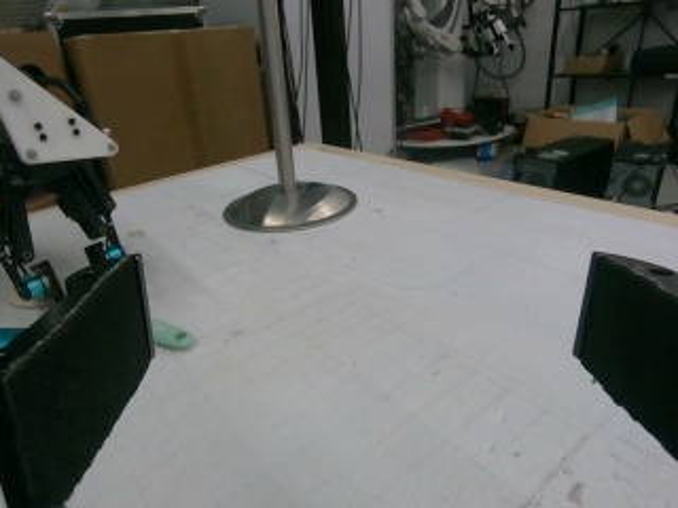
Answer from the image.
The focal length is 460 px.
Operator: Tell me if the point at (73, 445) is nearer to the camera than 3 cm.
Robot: nope
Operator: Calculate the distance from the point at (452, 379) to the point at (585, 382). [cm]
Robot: 6.4 cm
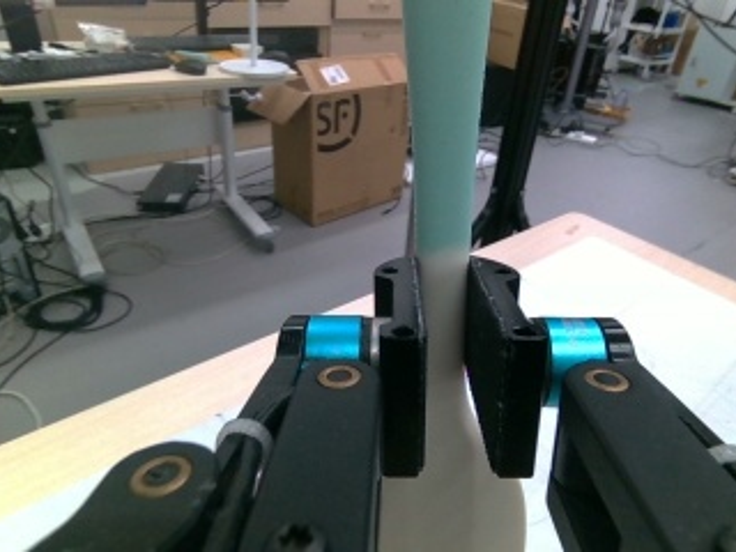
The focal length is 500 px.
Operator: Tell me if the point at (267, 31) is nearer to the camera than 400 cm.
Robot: yep
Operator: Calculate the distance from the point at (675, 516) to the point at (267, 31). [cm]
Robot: 285.4 cm
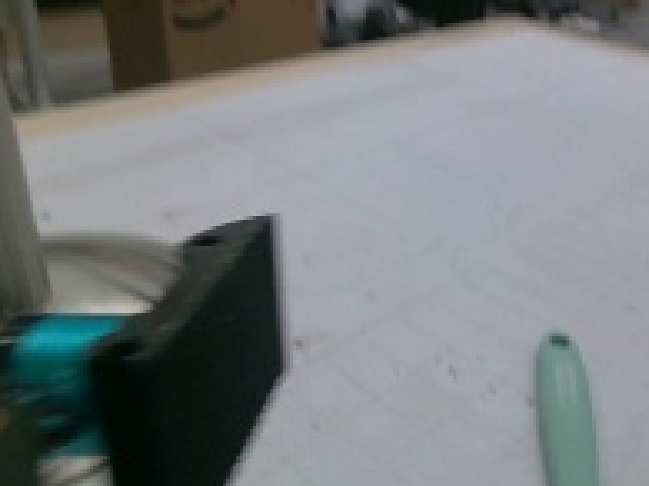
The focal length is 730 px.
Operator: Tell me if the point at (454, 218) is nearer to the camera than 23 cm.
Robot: nope
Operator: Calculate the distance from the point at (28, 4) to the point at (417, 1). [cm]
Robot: 179.9 cm
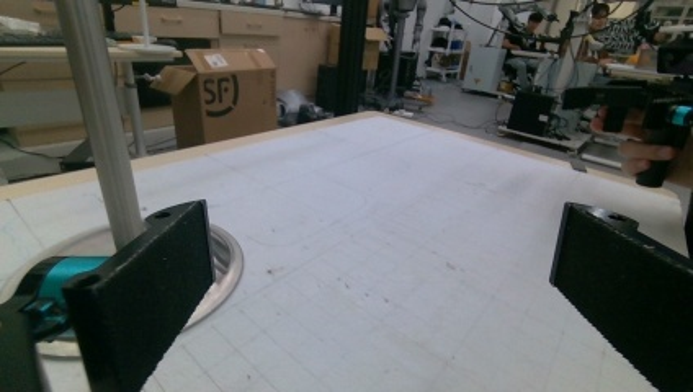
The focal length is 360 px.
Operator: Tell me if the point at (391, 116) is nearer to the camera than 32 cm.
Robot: nope
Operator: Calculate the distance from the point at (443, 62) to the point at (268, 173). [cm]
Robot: 571.6 cm
